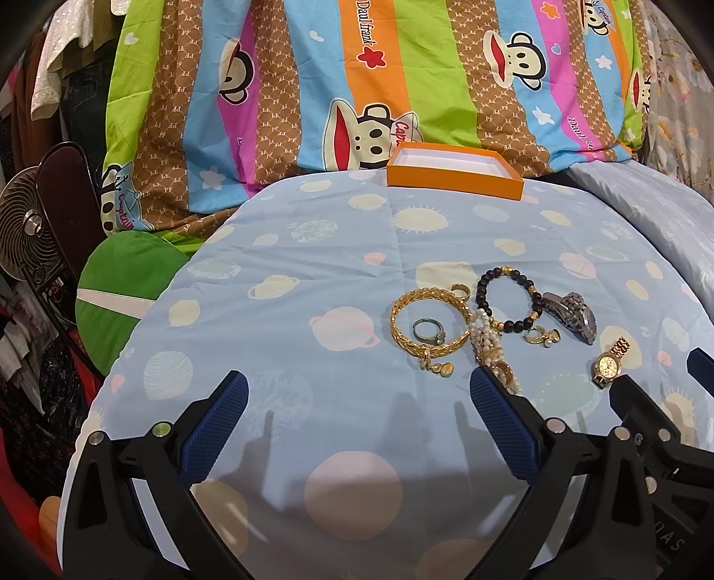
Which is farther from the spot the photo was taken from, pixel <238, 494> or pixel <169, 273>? Pixel <169, 273>
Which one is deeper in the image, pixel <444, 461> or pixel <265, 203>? Pixel <265, 203>
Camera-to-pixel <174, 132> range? 15.3 inches
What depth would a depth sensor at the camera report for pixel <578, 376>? 5.1 inches
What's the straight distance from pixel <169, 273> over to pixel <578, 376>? 22.0 inches
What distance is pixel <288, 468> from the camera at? 4.6 inches
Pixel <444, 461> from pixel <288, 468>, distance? 3.1 inches
